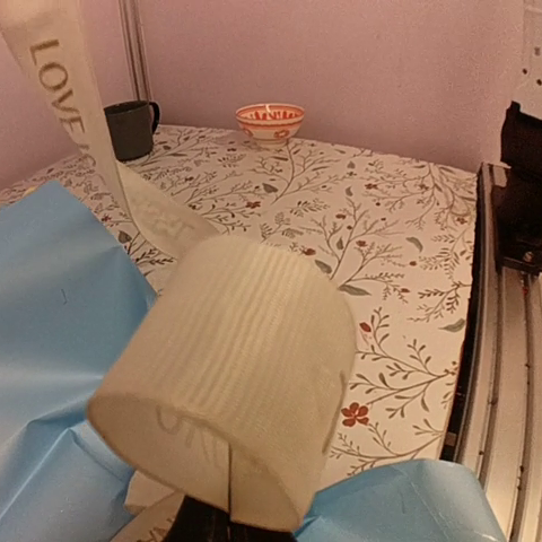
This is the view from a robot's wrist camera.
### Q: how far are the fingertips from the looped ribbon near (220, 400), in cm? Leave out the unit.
4.6

